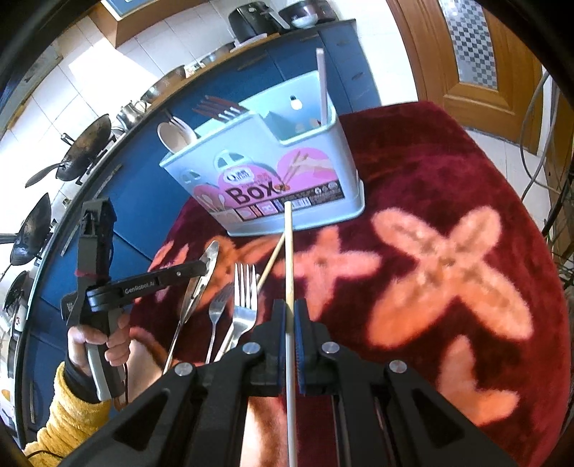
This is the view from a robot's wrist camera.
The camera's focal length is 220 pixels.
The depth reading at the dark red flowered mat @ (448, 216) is 0.170 m.
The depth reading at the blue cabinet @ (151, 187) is 0.573 m.
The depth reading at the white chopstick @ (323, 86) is 0.114 m.
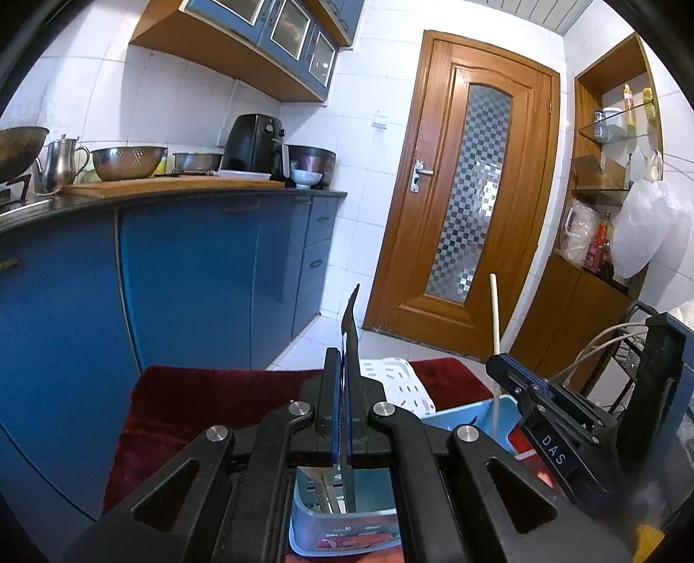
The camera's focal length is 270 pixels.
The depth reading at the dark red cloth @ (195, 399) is 0.289 m.
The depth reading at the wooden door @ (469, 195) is 1.277 m.
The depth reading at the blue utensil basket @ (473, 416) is 0.190 m.
